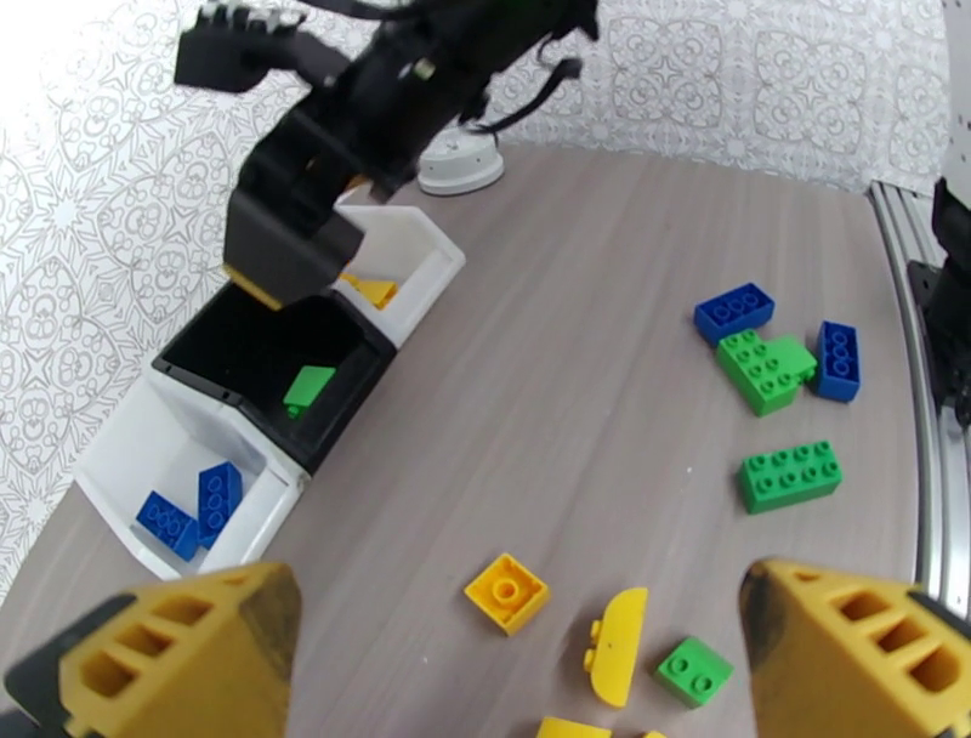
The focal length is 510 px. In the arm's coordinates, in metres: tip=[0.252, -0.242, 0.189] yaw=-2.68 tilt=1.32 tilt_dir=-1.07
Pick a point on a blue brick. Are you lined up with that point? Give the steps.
Blue brick: pixel (743, 308)
Where the gripper would land if it went straight down: (568, 705)
Offset right in the picture ~ 0.162 m
Offset up in the picture ~ 0.260 m
Picture right, in the arm's axes = (cos(yaw), sin(yaw)) = (cos(-2.68), sin(-2.68)) = (-0.895, -0.445)
Picture up, in the arm's axes = (-sin(yaw), cos(yaw)) = (0.445, -0.895)
Move = offset right * picture right + offset up * picture up = 0.162 * (-0.895, -0.445) + 0.260 * (0.445, -0.895) = (-0.029, -0.305) m
Target = tip + move = (0.252, -0.242) + (-0.029, -0.305) = (0.223, -0.547) m
Length of the move = sqrt((-0.029)**2 + (-0.305)**2) = 0.306 m
Lined up (within 0.02 m)? 0.306 >= 0.02, so no
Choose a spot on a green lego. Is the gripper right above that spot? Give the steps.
Green lego: pixel (766, 385)
Where the gripper would land if it went straight down: (568, 705)
Offset right in the picture ~ 0.152 m
Offset up in the picture ~ 0.182 m
Picture right, in the arm's axes = (cos(yaw), sin(yaw)) = (cos(-2.68), sin(-2.68)) = (-0.895, -0.445)
Picture up, in the arm's axes = (-sin(yaw), cos(yaw)) = (0.445, -0.895)
Move = offset right * picture right + offset up * picture up = 0.152 * (-0.895, -0.445) + 0.182 * (0.445, -0.895) = (-0.055, -0.231) m
Target = tip + move = (0.252, -0.242) + (-0.055, -0.231) = (0.197, -0.473) m
Length of the move = sqrt((-0.055)**2 + (-0.231)**2) = 0.237 m
Lined up (within 0.02 m)? 0.237 >= 0.02, so no
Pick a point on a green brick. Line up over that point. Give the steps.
Green brick: pixel (796, 475)
Where the gripper would land if it went straight down: (568, 705)
Offset right in the picture ~ 0.149 m
Offset up in the picture ~ 0.109 m
Picture right, in the arm's axes = (cos(yaw), sin(yaw)) = (cos(-2.68), sin(-2.68)) = (-0.895, -0.445)
Picture up, in the arm's axes = (-sin(yaw), cos(yaw)) = (0.445, -0.895)
Move = offset right * picture right + offset up * picture up = 0.149 * (-0.895, -0.445) + 0.109 * (0.445, -0.895) = (-0.085, -0.164) m
Target = tip + move = (0.252, -0.242) + (-0.085, -0.164) = (0.167, -0.406) m
Length of the move = sqrt((-0.085)**2 + (-0.164)**2) = 0.185 m
Lined up already (within 0.02 m)? 0.185 >= 0.02, so no
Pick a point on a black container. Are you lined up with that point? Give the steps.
Black container: pixel (240, 352)
Where the gripper would land if it went straight down: (568, 705)
Offset right in the picture ~ -0.279 m
Offset up in the picture ~ 0.283 m
Picture right, in the arm's axes = (cos(yaw), sin(yaw)) = (cos(-2.68), sin(-2.68)) = (-0.895, -0.445)
Picture up, in the arm's axes = (-sin(yaw), cos(yaw)) = (0.445, -0.895)
Move = offset right * picture right + offset up * picture up = -0.279 * (-0.895, -0.445) + 0.283 * (0.445, -0.895) = (0.376, -0.129) m
Target = tip + move = (0.252, -0.242) + (0.376, -0.129) = (0.628, -0.371) m
Length of the move = sqrt(0.376**2 + (-0.129)**2) = 0.398 m
Lined up (within 0.02 m)? 0.398 >= 0.02, so no
